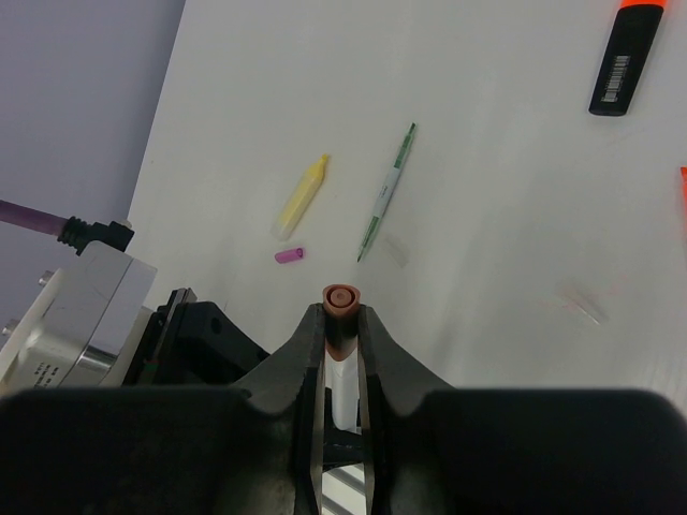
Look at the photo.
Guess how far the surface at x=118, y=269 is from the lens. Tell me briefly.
Around 13.6 centimetres.
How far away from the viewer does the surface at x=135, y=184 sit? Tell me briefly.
It's about 70.0 centimetres away.
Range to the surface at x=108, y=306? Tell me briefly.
Looks like 12.7 centimetres.
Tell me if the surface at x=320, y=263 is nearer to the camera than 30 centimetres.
No
